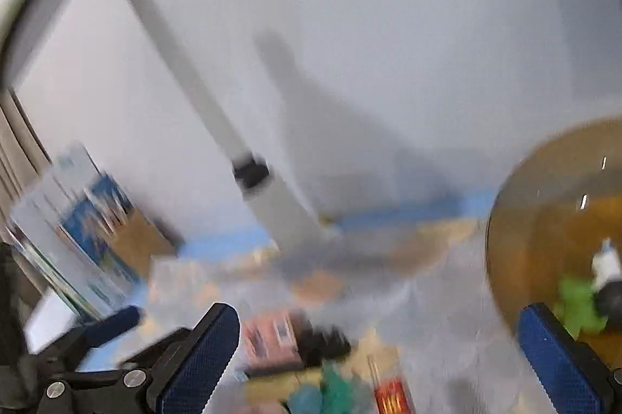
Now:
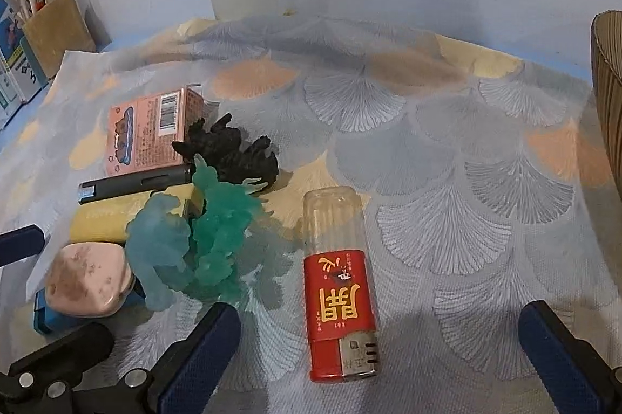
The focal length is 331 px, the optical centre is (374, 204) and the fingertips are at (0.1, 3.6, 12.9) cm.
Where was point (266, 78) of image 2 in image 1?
[325, 287]
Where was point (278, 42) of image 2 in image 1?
[326, 262]
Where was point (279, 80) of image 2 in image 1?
[333, 287]
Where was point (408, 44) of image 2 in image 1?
[403, 242]
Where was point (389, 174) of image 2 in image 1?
[409, 332]
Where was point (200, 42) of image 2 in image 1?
[275, 268]
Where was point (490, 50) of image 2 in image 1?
[453, 223]
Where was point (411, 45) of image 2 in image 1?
[405, 242]
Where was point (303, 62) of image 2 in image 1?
[343, 270]
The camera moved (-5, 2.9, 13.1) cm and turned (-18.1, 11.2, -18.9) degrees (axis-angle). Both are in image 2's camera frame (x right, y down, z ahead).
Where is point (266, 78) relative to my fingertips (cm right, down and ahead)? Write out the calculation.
In image 1: (325, 287)
Lens distortion: too large to triangulate
Depth by eye ≈ 17.4 cm
Right of the camera ≈ -6.2 cm
Down from the camera ≈ -7.3 cm
Offset = (right, down, depth) - fingertips = (-6.2, -7.3, 17.4) - (0.1, 3.6, 12.9) = (-6.3, -10.9, 4.5) cm
Between the fingers? no
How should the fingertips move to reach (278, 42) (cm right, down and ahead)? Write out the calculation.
In image 1: (326, 262)
Lens distortion: too large to triangulate
Depth by eye ≈ 19.2 cm
Right of the camera ≈ -6.3 cm
Down from the camera ≈ -10.6 cm
Offset = (right, down, depth) - fingertips = (-6.3, -10.6, 19.2) - (0.1, 3.6, 12.9) = (-6.4, -14.2, 6.3) cm
Between the fingers? no
